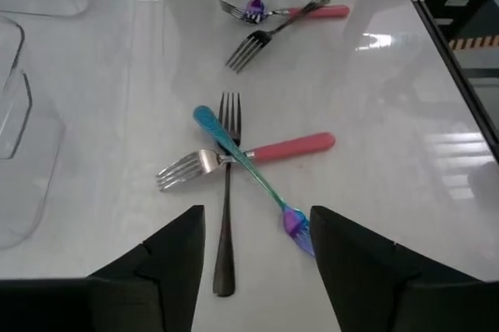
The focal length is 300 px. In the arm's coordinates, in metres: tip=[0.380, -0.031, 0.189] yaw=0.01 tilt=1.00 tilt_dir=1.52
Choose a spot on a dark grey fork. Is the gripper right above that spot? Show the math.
Dark grey fork: pixel (230, 115)
Going straight down, the gripper lands at: (224, 321)
Gap right in the image ≈ 0.002 m
Gap up in the image ≈ 0.205 m
Image right, in the arm's axes = (cos(yaw), sin(yaw)) = (cos(0.01), sin(0.01)) = (1.000, 0.010)
Image up, in the arm's axes = (-sin(yaw), cos(yaw)) = (-0.010, 1.000)
Move = gap right × image right + gap up × image up = 0.002 × (1.000, 0.010) + 0.205 × (-0.010, 1.000) = (0.000, 0.205) m
New position = tip + move = (0.380, -0.031) + (0.000, 0.205) = (0.380, 0.174) m
Length of the move = √(0.000² + 0.205²) = 0.205 m
Lined up (within 0.02 m)? 0.205 ≥ 0.02, so no
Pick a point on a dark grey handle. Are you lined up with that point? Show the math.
Dark grey handle: pixel (224, 277)
Going straight down, the gripper lands at: (224, 321)
Gap right in the image ≈ -0.002 m
Gap up in the image ≈ 0.032 m
Image right, in the arm's axes = (cos(yaw), sin(yaw)) = (cos(0.01), sin(0.01)) = (1.000, 0.010)
Image up, in the arm's axes = (-sin(yaw), cos(yaw)) = (-0.010, 1.000)
Move = gap right × image right + gap up × image up = -0.002 × (1.000, 0.010) + 0.032 × (-0.010, 1.000) = (-0.002, 0.032) m
New position = tip + move = (0.380, -0.031) + (-0.002, 0.032) = (0.378, 0.001) m
Length of the move = √((-0.002)² + 0.032²) = 0.032 m
Lined up (within 0.02 m)? 0.032 ≥ 0.02, so no
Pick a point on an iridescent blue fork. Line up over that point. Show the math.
Iridescent blue fork: pixel (295, 220)
Going straight down, the gripper lands at: (224, 321)
Gap right in the image ≈ 0.065 m
Gap up in the image ≈ 0.083 m
Image right, in the arm's axes = (cos(yaw), sin(yaw)) = (cos(0.01), sin(0.01)) = (1.000, 0.010)
Image up, in the arm's axes = (-sin(yaw), cos(yaw)) = (-0.010, 1.000)
Move = gap right × image right + gap up × image up = 0.065 × (1.000, 0.010) + 0.083 × (-0.010, 1.000) = (0.064, 0.084) m
New position = tip + move = (0.380, -0.031) + (0.064, 0.084) = (0.444, 0.053) m
Length of the move = √(0.064² + 0.084²) = 0.106 m
Already lined up (within 0.02 m)? 0.106 ≥ 0.02, so no
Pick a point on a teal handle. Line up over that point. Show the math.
Teal handle: pixel (205, 118)
Going straight down, the gripper lands at: (224, 321)
Gap right in the image ≈ -0.026 m
Gap up in the image ≈ 0.184 m
Image right, in the arm's axes = (cos(yaw), sin(yaw)) = (cos(0.01), sin(0.01)) = (1.000, 0.010)
Image up, in the arm's axes = (-sin(yaw), cos(yaw)) = (-0.010, 1.000)
Move = gap right × image right + gap up × image up = -0.026 × (1.000, 0.010) + 0.184 × (-0.010, 1.000) = (-0.028, 0.184) m
New position = tip + move = (0.380, -0.031) + (-0.028, 0.184) = (0.352, 0.153) m
Length of the move = √((-0.028)² + 0.184²) = 0.186 m
Already lined up (within 0.02 m)? 0.186 ≥ 0.02, so no
